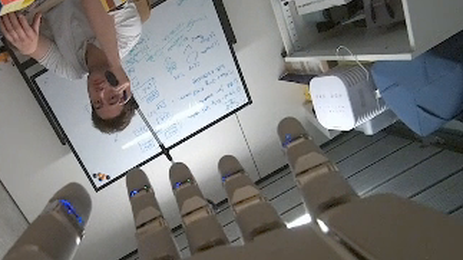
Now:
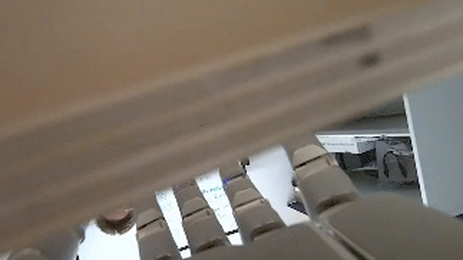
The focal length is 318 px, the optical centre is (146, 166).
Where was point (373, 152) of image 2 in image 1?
[360, 0]
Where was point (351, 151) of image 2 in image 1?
[338, 3]
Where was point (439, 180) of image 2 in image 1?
[424, 8]
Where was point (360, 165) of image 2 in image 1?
[348, 17]
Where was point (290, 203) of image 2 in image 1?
[281, 76]
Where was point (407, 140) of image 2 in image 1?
out of view
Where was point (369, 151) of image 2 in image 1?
out of view
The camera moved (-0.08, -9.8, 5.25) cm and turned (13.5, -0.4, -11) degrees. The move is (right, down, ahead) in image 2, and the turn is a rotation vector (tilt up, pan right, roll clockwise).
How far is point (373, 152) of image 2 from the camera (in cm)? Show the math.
Match in image 1: (360, 0)
Lens distortion: small, but non-square pixels can throw off triangulation
Estimated depth ≈ 170.7 cm
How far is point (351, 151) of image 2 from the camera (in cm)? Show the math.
Match in image 1: (338, 3)
Lens distortion: small, but non-square pixels can throw off triangulation
Estimated depth ≈ 174.7 cm
